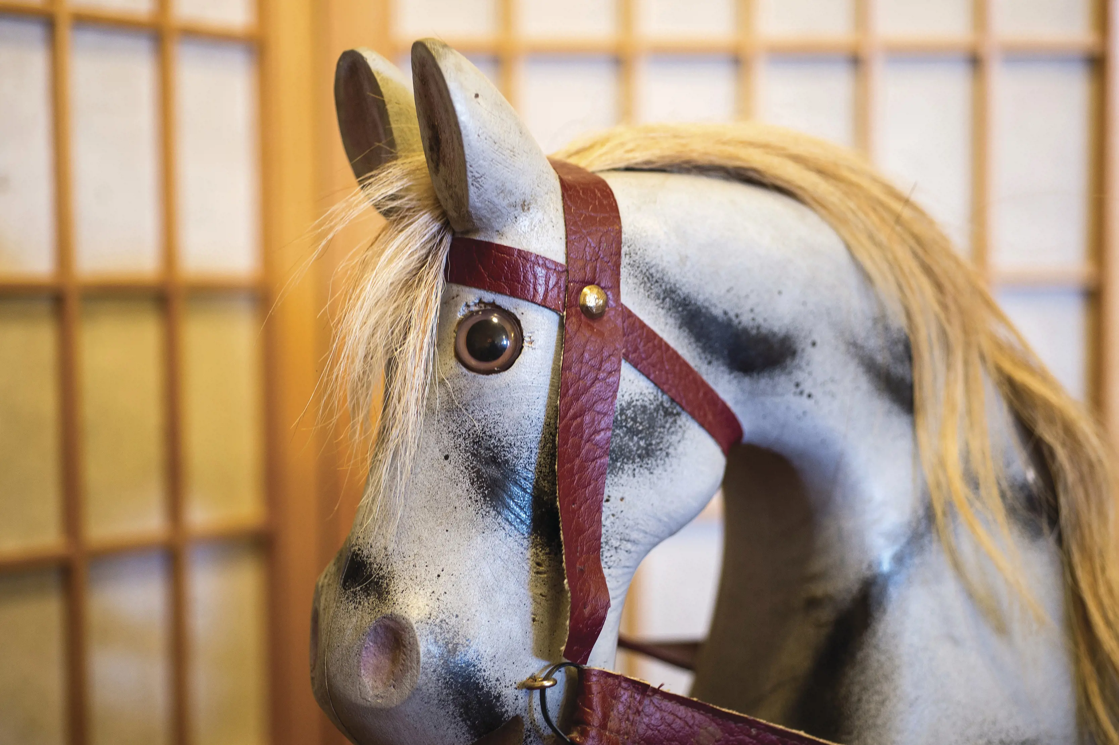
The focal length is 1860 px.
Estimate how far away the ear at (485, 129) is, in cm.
75.0
